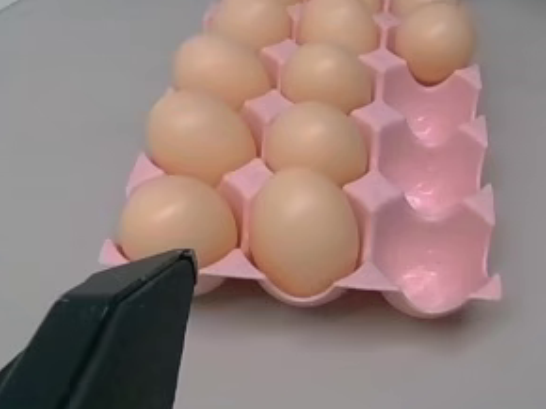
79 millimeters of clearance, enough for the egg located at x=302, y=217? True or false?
True
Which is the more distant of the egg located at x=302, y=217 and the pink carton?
pink carton
